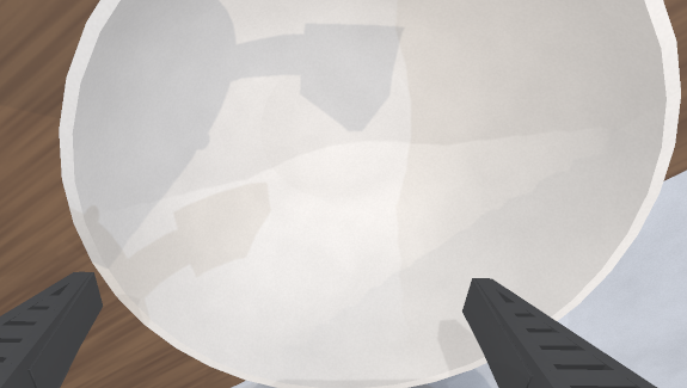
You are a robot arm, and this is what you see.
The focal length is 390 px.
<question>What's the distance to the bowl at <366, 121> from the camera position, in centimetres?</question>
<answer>approx. 14.6 centimetres</answer>
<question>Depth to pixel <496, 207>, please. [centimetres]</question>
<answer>approx. 14.8 centimetres</answer>
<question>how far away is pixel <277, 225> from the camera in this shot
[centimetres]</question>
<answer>approx. 15.7 centimetres</answer>
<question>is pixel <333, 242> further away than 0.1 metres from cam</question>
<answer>yes</answer>
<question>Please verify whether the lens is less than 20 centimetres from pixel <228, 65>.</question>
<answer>yes</answer>
